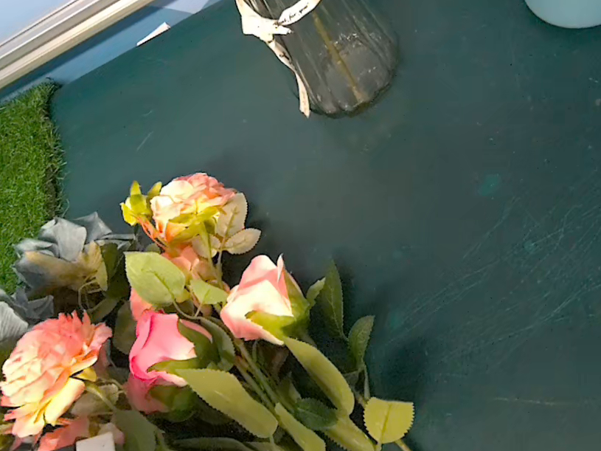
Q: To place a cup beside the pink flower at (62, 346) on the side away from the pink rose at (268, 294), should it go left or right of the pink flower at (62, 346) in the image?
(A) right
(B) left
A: B
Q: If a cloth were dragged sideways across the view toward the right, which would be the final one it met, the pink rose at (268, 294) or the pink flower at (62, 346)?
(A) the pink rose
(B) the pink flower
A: A
